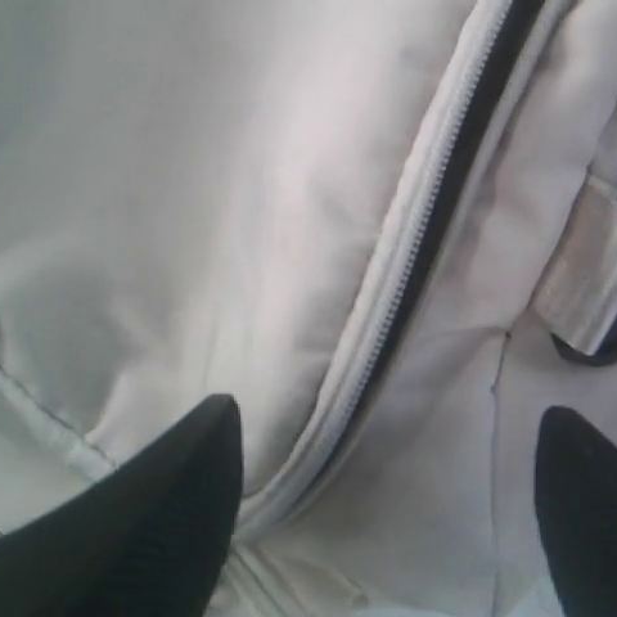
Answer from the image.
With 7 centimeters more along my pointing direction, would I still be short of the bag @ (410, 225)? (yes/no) No
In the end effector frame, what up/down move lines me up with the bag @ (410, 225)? Up by 3.6 centimeters
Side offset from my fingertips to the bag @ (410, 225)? Right by 0.5 centimeters
